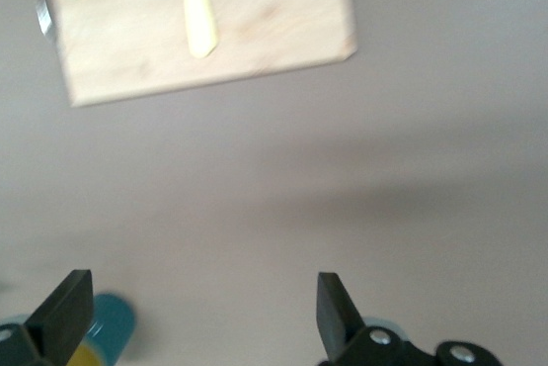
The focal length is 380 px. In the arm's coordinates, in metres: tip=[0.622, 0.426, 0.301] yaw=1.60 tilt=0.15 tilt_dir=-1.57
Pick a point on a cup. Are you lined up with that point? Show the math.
Cup: at (106, 337)
Spot straight below the gripper: (260, 162)
Error right in the picture ≈ -0.181 m
Error up in the picture ≈ -0.203 m
Picture right, in the arm's axes = (cos(yaw), sin(yaw)) = (cos(1.60), sin(1.60)) = (-0.029, 1.000)
Picture up, in the arm's axes = (-sin(yaw), cos(yaw)) = (-1.000, -0.029)
Move = error right × picture right + error up × picture up = -0.181 × (-0.029, 1.000) + (-0.203) × (-1.000, -0.029) = (0.208, -0.175) m
New position = tip + move = (0.622, 0.426) + (0.208, -0.175) = (0.830, 0.251) m
Distance to move = √(0.208² + (-0.175)²) = 0.272 m
Lined up (within 0.02 m)? 0.272 ≥ 0.02, so no
